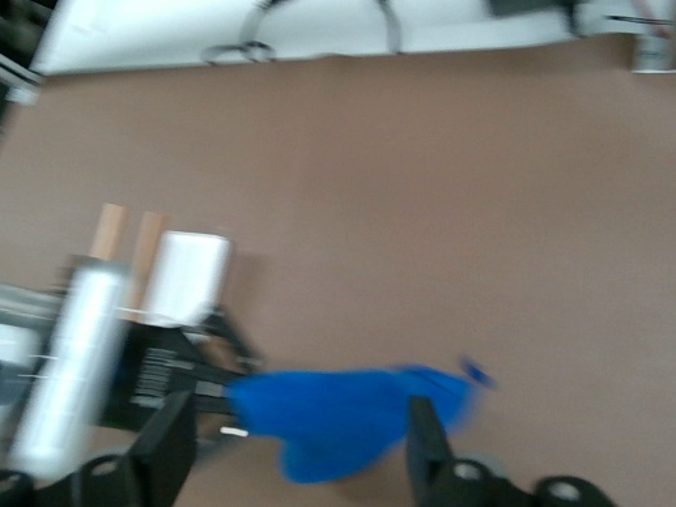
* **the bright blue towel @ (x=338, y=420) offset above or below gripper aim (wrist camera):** 3 cm down.
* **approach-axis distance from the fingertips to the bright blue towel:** 5 cm.
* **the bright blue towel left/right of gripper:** Right.
